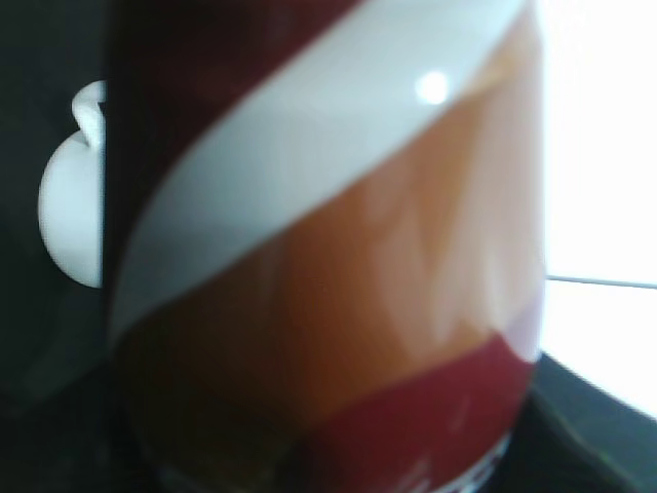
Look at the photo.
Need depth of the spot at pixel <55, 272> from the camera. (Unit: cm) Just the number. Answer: 22.5
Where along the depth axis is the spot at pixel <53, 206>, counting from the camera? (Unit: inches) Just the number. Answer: 8.7
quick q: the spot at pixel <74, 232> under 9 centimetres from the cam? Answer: Nope.
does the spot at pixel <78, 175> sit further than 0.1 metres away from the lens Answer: Yep.
